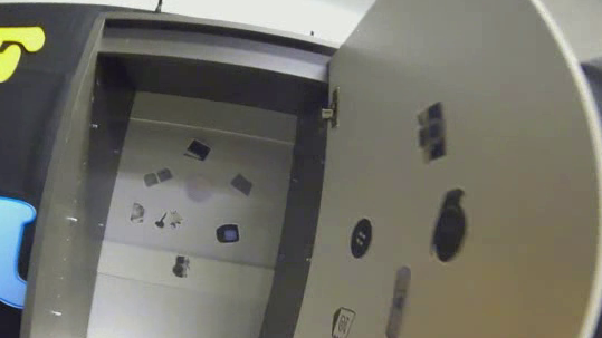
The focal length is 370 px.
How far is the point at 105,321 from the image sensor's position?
56.3 centimetres

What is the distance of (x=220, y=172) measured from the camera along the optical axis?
717 mm

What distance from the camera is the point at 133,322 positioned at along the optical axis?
58.0 cm

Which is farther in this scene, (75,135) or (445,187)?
(75,135)

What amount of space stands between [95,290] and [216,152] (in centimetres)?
39.9

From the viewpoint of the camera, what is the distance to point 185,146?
0.71 m

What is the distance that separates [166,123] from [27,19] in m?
0.74

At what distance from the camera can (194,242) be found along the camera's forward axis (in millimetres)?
664

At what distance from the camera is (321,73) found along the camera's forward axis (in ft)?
1.78

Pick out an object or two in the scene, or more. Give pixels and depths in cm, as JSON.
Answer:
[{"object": "gray cabinet", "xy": [72, 240], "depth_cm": 43.9}]

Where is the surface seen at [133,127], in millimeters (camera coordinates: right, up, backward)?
(-332, 106, -690)

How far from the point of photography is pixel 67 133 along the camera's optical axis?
0.39 meters

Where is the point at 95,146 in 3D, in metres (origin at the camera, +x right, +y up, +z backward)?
(-0.310, 0.050, -0.502)

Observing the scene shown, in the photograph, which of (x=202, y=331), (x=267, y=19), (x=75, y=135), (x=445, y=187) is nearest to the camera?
(x=445, y=187)

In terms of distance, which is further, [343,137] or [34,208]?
[34,208]

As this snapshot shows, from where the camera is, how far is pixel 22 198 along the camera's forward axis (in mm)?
717

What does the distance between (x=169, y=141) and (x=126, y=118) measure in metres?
0.10

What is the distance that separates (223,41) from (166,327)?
589mm
